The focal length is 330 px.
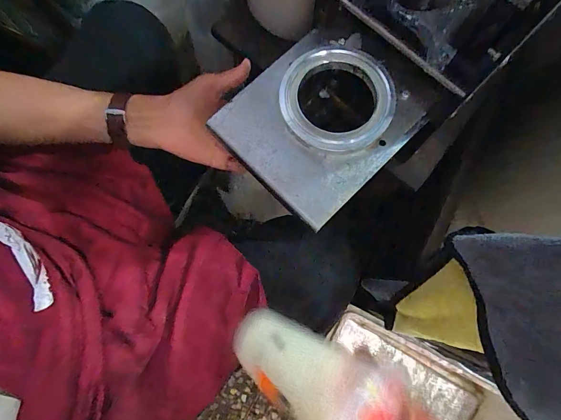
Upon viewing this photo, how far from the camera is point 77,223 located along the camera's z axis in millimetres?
437

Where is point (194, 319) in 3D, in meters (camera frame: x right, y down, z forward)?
(-0.102, 0.130, 0.396)

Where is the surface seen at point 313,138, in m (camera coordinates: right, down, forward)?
(0.036, -0.079, 0.366)

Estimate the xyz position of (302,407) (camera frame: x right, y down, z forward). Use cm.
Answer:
(1.4, 13.1, 22.1)

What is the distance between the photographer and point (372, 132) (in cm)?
36.7

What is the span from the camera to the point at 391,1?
0.317 m

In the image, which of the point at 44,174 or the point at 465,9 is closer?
the point at 465,9

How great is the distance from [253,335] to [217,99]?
0.288m

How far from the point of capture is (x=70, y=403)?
1.255 feet

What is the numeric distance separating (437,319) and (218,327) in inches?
9.11

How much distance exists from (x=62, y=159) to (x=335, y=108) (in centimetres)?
36.8

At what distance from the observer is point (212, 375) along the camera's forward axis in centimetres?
38.9

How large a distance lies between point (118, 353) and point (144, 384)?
47 mm

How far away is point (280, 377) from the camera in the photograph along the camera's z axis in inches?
9.56

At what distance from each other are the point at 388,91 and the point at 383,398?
304mm

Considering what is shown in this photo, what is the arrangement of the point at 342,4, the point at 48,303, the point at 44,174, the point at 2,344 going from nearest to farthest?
the point at 2,344 → the point at 48,303 → the point at 342,4 → the point at 44,174

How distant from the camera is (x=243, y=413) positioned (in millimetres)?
814

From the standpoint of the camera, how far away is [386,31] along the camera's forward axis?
0.356 metres

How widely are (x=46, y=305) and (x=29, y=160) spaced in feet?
0.633

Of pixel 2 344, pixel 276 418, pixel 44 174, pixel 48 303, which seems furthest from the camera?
pixel 276 418

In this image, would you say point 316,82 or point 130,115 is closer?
point 130,115

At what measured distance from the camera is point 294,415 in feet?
0.732

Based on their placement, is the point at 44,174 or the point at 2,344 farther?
the point at 44,174
